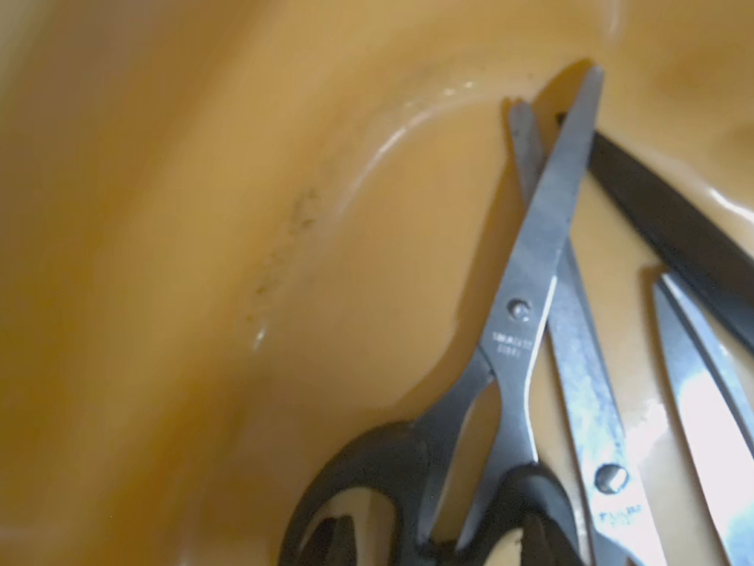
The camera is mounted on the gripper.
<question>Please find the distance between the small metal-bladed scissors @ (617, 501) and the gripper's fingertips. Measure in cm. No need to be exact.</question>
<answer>About 3 centimetres.</answer>
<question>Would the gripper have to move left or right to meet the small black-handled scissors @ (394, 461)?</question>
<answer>Left, I think.</answer>
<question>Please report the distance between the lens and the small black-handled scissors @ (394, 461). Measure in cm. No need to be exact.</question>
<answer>About 10 centimetres.</answer>
